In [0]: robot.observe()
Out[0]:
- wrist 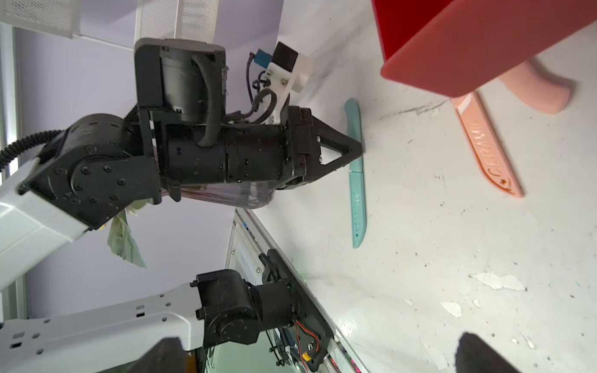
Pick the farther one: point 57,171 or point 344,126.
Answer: Point 344,126.
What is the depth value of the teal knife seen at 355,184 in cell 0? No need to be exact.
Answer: 14 in.
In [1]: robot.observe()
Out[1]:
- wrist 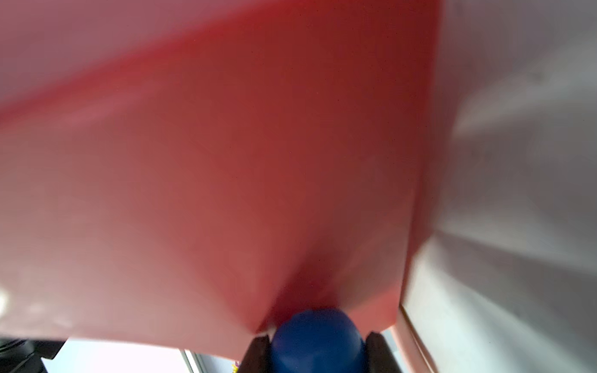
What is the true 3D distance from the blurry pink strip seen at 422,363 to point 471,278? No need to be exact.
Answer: 5 in.
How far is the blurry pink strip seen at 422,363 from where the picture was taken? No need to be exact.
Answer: 7 in.
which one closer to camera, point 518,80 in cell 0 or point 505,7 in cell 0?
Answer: Point 505,7 in cell 0.
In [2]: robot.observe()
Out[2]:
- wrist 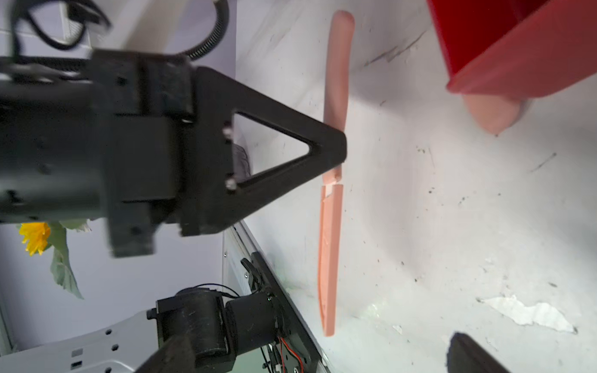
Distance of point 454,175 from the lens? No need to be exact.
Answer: 6 in.
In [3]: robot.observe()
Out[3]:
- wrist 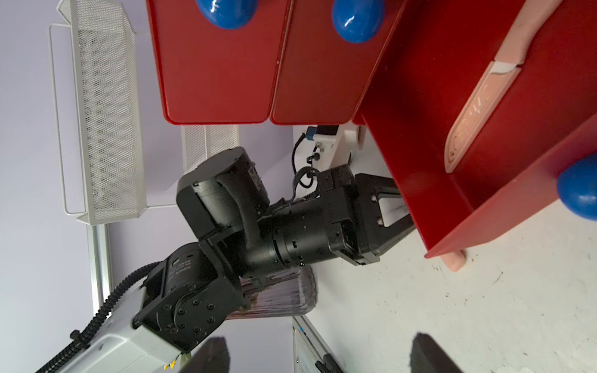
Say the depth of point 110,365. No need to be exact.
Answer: 11 in.
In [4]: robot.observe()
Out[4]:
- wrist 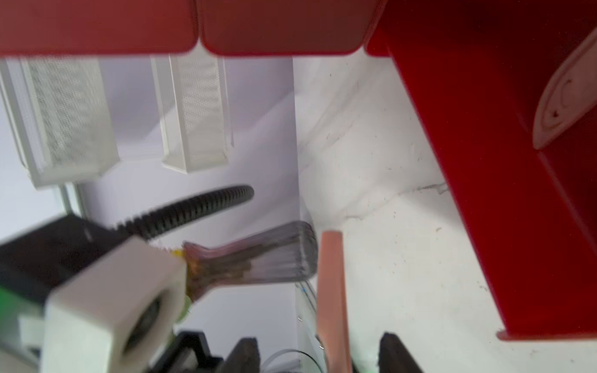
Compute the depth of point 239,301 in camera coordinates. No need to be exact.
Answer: 26 in.
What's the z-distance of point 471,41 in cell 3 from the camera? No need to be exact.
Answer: 9 in.
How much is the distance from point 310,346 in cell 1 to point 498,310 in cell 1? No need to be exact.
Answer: 2 in.
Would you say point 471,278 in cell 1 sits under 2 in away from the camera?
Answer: No.
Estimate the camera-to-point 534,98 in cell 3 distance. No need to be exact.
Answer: 7 in.
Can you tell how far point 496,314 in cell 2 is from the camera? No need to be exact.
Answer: 5 in.
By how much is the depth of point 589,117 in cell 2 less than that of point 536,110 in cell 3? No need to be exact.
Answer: 3 in.
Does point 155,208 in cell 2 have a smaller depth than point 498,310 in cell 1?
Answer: No.
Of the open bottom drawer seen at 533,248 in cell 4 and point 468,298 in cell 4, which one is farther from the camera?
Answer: Point 468,298 in cell 4.
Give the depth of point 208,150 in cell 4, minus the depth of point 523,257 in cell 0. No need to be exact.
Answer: 9 in.
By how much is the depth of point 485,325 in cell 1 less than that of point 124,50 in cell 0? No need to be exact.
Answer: 17 in.
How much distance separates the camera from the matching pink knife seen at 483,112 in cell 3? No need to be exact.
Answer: 8 in.
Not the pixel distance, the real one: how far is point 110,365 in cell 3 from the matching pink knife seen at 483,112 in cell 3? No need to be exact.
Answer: 15 in.
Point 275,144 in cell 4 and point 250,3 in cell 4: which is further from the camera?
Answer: Point 275,144 in cell 4.
